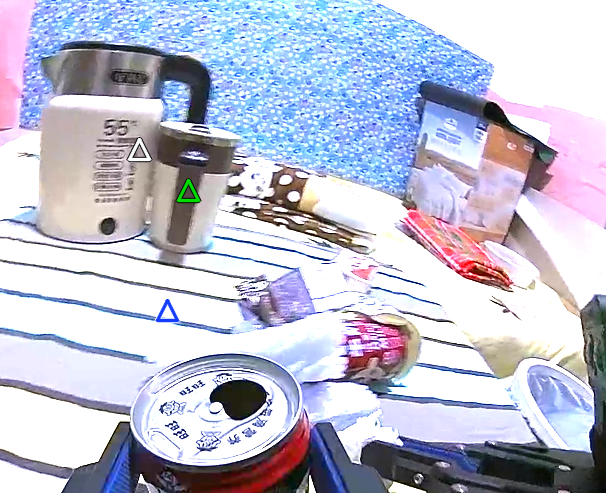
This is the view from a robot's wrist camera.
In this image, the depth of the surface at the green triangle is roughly 13.9 inches.
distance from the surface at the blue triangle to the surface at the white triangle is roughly 7.2 inches
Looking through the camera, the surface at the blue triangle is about 11.8 inches away.
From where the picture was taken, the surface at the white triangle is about 14.7 inches away.
